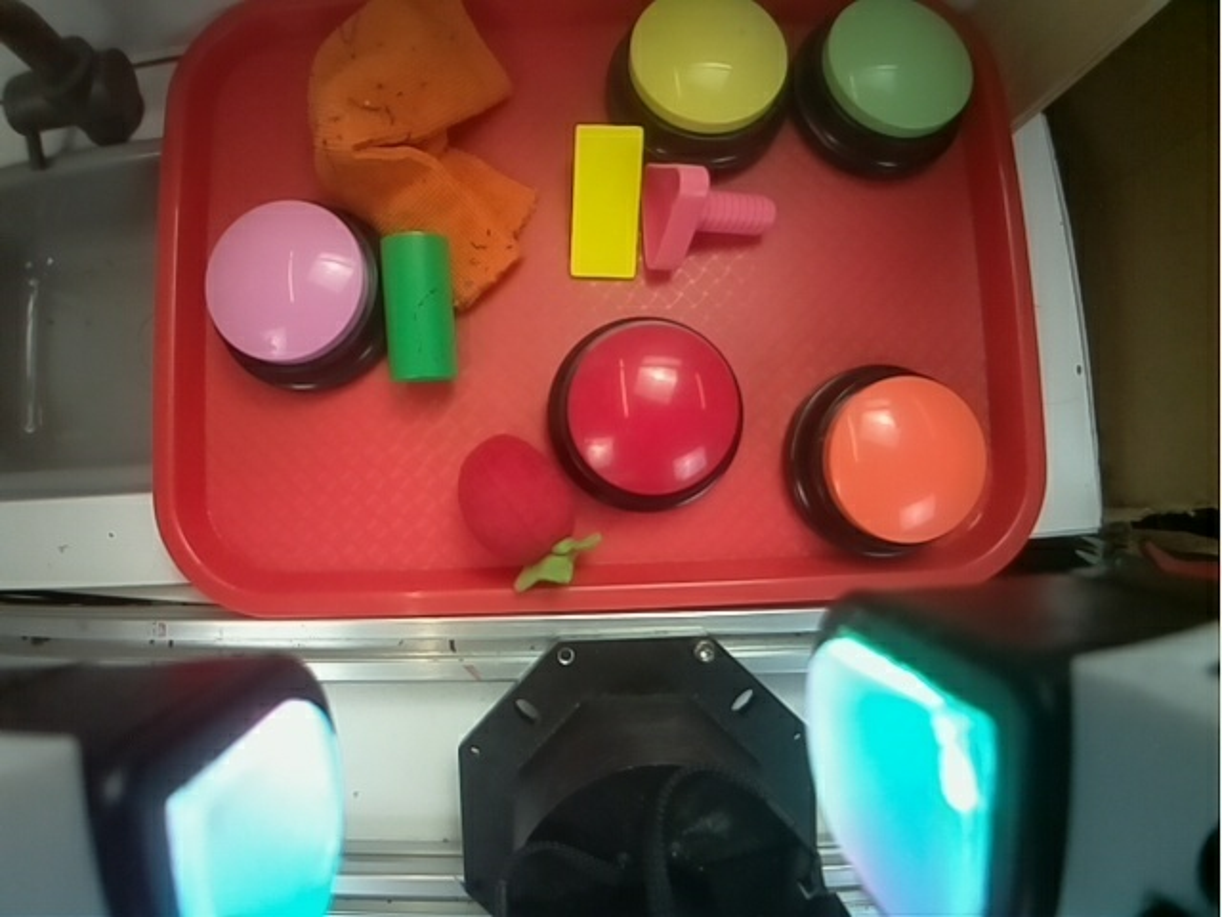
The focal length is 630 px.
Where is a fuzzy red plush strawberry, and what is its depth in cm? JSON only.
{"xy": [512, 499], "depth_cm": 24.7}
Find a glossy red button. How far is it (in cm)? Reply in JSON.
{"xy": [648, 411], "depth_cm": 25.8}
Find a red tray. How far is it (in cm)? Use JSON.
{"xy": [193, 381], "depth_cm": 28.1}
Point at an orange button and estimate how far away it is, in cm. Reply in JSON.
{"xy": [902, 457], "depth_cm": 26.2}
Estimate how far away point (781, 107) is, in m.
0.28
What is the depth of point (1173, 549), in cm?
27.9
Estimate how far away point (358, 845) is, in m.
0.28
